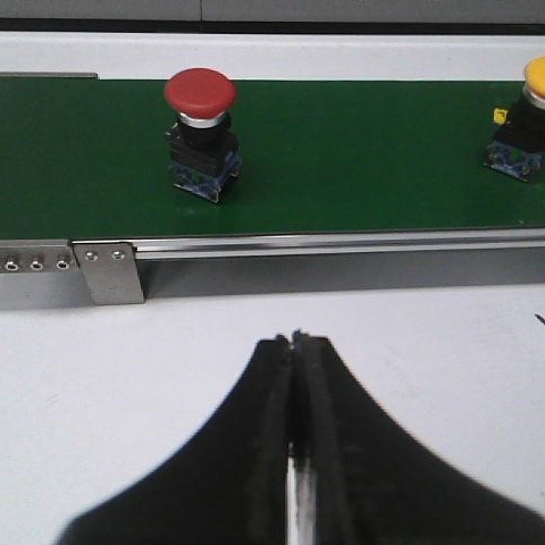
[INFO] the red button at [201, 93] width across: 4.0 centimeters
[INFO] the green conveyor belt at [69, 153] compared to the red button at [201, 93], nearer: the red button
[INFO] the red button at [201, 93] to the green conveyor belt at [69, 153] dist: 11.7 centimeters
